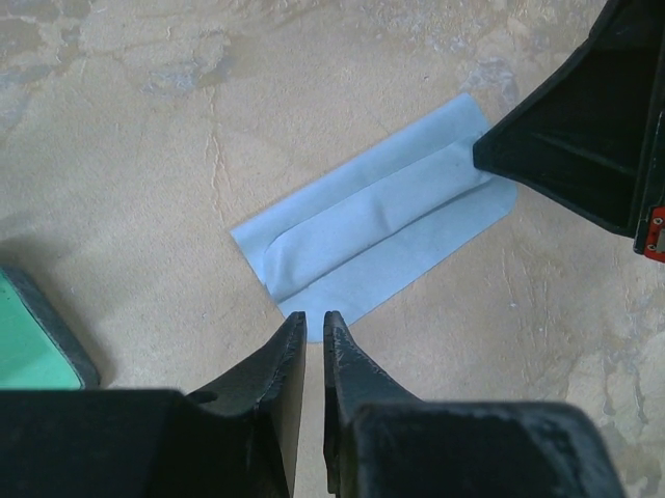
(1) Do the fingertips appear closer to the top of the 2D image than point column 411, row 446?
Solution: Yes.
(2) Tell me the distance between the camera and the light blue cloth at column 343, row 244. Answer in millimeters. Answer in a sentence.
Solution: That's 190 millimetres.
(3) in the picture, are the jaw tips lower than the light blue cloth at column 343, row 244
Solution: Yes.
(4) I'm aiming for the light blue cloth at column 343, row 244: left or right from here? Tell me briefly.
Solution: Right, as far as I can tell.
